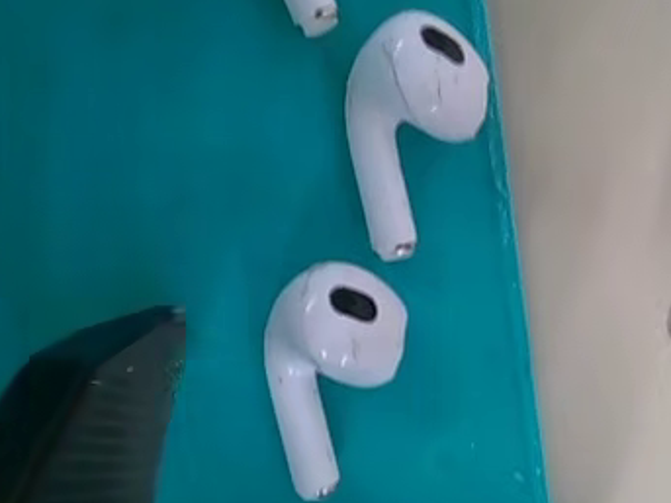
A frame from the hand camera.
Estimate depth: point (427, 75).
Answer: 0.094 meters
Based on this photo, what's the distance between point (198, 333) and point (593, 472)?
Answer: 0.068 meters
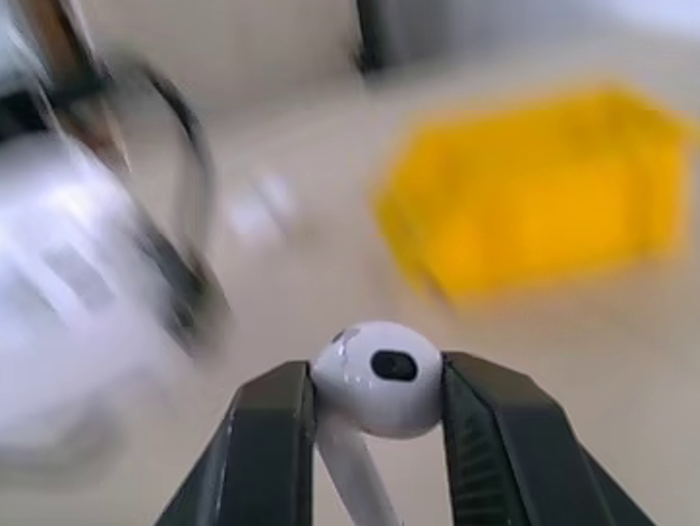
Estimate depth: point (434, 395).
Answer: 0.094 meters
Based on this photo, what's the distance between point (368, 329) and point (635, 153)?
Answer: 0.380 meters
